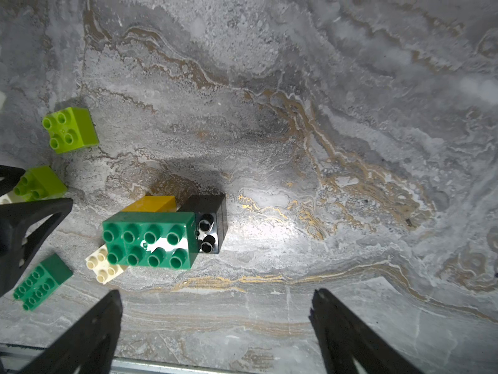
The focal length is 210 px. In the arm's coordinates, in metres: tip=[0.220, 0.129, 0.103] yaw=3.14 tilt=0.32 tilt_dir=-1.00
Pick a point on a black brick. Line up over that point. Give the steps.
Black brick: pixel (211, 210)
Going straight down, the gripper lands at: (240, 221)
Error right in the image ≈ -0.019 m
Error up in the image ≈ 0.020 m
Image right, in the arm's axes = (cos(yaw), sin(yaw)) = (cos(3.14), sin(3.14)) = (-1.000, 0.002)
Image up, in the arm's axes = (-sin(yaw), cos(yaw)) = (-0.002, -1.000)
Move = error right · image right + error up · image up = -0.019 · (-1.000, 0.002) + 0.020 · (-0.002, -1.000) = (0.019, -0.020) m
Target = tip + move = (0.220, 0.129) + (0.019, -0.020) = (0.239, 0.109) m
Distance to move = √(0.019² + (-0.020)²) = 0.028 m
Lined up before moving (within 0.02 m)? 0.028 ≥ 0.02, so no
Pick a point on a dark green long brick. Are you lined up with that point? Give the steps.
Dark green long brick: pixel (151, 240)
Going straight down, the gripper lands at: (240, 221)
Error right in the image ≈ -0.054 m
Error up in the image ≈ 0.007 m (measured in the arm's xy plane; from this camera angle, the point appears below the landing spot)
Image right, in the arm's axes = (cos(yaw), sin(yaw)) = (cos(3.14), sin(3.14)) = (-1.000, 0.002)
Image up, in the arm's axes = (-sin(yaw), cos(yaw)) = (-0.002, -1.000)
Move = error right · image right + error up · image up = -0.054 · (-1.000, 0.002) + 0.007 · (-0.002, -1.000) = (0.054, -0.007) m
Target = tip + move = (0.220, 0.129) + (0.054, -0.007) = (0.274, 0.122) m
Distance to move = √(0.054² + (-0.007)²) = 0.054 m
Lined up (within 0.02 m)? 0.054 ≥ 0.02, so no
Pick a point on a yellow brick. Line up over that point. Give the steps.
Yellow brick: pixel (154, 203)
Going straight down, the gripper lands at: (240, 221)
Error right in the image ≈ -0.071 m
Error up in the image ≈ 0.018 m
Image right, in the arm's axes = (cos(yaw), sin(yaw)) = (cos(3.14), sin(3.14)) = (-1.000, 0.002)
Image up, in the arm's axes = (-sin(yaw), cos(yaw)) = (-0.002, -1.000)
Move = error right · image right + error up · image up = -0.071 · (-1.000, 0.002) + 0.018 · (-0.002, -1.000) = (0.071, -0.018) m
Target = tip + move = (0.220, 0.129) + (0.071, -0.018) = (0.291, 0.111) m
Distance to move = √(0.071² + (-0.018)²) = 0.073 m
Lined up before moving (within 0.02 m)? 0.073 ≥ 0.02, so no
